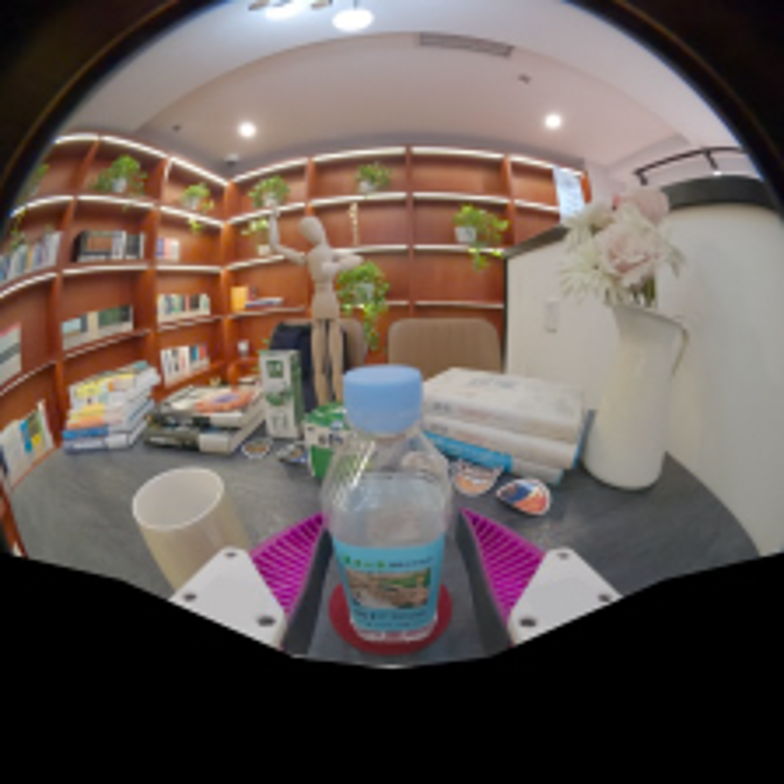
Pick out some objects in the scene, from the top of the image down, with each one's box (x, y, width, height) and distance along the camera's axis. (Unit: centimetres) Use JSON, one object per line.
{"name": "green potted plant", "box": [357, 161, 35, 35], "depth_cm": 192.9}
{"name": "green potted plant", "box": [248, 175, 42, 31], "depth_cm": 194.2}
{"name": "green potted plant", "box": [178, 182, 36, 49], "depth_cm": 162.2}
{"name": "green potted plant", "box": [455, 206, 53, 67], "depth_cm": 197.7}
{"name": "wooden mannequin figure", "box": [270, 210, 94, 196], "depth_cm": 37.3}
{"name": "green potted plant", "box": [242, 217, 28, 39], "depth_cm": 207.8}
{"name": "green potted plant", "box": [336, 262, 52, 88], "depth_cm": 214.6}
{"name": "white pitcher vase", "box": [584, 304, 102, 186], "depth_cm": 26.0}
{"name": "beige chair", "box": [388, 318, 116, 60], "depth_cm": 104.3}
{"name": "green and white box", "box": [259, 350, 45, 88], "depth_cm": 42.7}
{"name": "clear plastic water bottle", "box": [322, 364, 130, 280], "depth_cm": 10.9}
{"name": "book", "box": [424, 368, 160, 76], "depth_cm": 34.2}
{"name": "book", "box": [150, 385, 112, 42], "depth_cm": 47.7}
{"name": "green and white box", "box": [304, 402, 46, 78], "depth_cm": 32.4}
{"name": "book", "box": [424, 413, 154, 56], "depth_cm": 29.8}
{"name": "book", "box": [424, 430, 140, 56], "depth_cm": 35.5}
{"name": "white cup", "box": [133, 469, 115, 123], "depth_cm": 19.8}
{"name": "red round coaster", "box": [329, 584, 123, 70], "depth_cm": 17.9}

